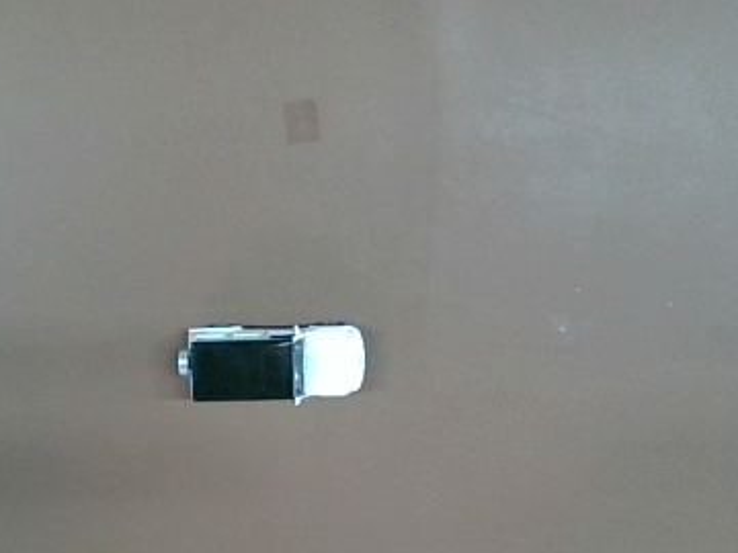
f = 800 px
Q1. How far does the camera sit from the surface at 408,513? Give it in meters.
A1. Approximately 0.607 m.

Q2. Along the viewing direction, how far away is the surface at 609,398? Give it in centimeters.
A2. Approximately 61.4 cm.

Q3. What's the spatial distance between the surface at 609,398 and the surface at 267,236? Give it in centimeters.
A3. Approximately 28.6 cm.

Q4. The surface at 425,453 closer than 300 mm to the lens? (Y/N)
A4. N.

